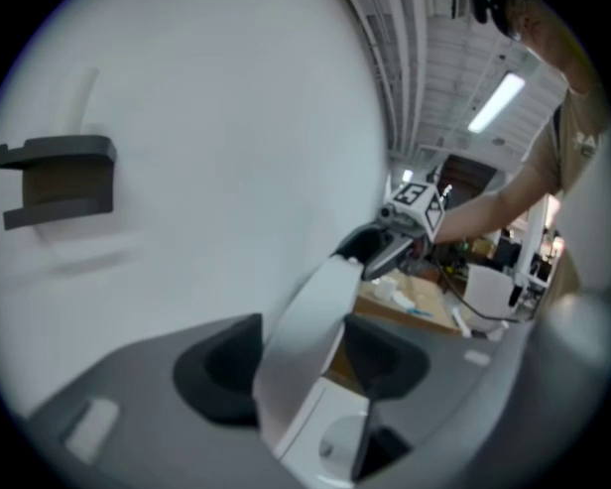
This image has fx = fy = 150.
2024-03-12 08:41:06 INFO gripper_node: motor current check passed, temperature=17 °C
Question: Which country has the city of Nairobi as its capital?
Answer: Nairobi is the capital of Kenya.

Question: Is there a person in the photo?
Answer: Yes, on the right.

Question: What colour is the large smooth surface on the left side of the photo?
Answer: The large smooth surface is white.

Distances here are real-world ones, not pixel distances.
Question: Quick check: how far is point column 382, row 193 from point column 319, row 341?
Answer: 151 inches.

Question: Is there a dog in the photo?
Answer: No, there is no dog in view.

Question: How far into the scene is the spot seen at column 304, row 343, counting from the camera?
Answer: 4 inches.

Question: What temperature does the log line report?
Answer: The log line reports a temperature of 17 °C.

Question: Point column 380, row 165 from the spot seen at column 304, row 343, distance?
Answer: 107 inches.

